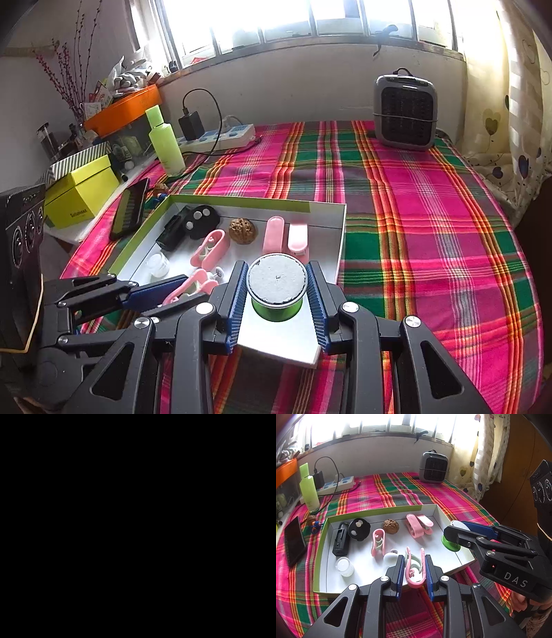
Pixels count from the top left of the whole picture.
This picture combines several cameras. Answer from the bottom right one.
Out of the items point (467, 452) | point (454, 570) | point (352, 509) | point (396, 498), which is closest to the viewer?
point (454, 570)

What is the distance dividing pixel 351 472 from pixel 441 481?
448mm

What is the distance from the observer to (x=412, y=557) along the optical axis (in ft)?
0.400

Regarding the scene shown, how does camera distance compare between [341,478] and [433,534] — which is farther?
[341,478]

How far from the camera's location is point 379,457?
0.428 metres

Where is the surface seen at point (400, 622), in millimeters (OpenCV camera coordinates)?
(-18, 121, 103)

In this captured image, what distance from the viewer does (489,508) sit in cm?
83.4

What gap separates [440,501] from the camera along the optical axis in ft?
1.012

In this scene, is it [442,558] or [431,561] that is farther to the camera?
[442,558]

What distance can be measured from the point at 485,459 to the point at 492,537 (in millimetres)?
553

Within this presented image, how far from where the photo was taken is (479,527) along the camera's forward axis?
126mm

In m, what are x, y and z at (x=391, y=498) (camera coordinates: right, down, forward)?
(-0.063, -0.091, 0.280)

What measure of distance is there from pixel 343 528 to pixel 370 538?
58 mm

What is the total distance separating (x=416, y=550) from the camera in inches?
7.24

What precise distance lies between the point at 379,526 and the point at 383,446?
46.4cm

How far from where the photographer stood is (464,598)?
0.063 meters

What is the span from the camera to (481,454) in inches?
14.50

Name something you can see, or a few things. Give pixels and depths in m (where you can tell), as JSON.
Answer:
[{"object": "green spool", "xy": [449, 544]}, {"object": "white tray", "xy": [462, 560], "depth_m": 0.179}, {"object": "plaid cloth", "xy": [396, 491], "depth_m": 0.317}, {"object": "pink-and-mint clip", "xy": [414, 569]}]
